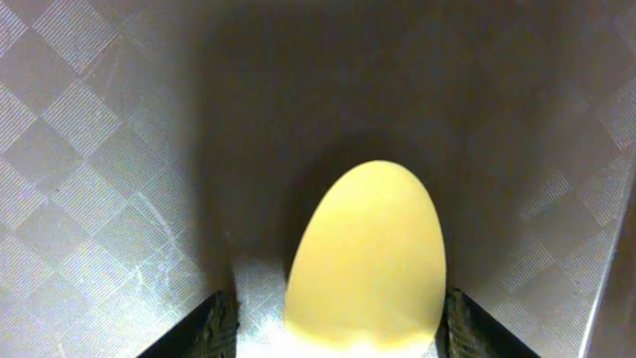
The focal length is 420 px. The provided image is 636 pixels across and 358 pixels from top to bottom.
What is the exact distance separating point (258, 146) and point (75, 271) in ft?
0.173

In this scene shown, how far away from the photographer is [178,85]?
86 millimetres

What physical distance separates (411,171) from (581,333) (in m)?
0.061

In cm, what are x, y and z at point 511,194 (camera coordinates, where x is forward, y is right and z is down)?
(9.2, 4.3, 0.4)

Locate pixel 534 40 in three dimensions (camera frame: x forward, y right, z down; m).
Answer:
(0.083, 0.044, -0.028)

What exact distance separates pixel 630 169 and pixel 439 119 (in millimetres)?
45

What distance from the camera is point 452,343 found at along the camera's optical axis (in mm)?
89

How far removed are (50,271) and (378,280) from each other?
0.076 m

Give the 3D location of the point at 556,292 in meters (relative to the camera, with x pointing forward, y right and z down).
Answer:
(0.098, 0.057, 0.027)

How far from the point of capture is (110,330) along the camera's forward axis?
102mm

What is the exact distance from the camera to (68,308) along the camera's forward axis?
0.329 ft

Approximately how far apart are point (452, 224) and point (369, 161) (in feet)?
0.080

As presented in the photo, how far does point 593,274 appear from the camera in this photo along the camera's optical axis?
0.317 feet

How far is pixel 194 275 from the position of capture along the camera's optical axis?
9.7 cm

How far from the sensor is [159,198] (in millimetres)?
93

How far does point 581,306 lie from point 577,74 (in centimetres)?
5.6

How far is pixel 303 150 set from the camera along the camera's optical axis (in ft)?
0.293

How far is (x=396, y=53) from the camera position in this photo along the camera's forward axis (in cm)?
8.4
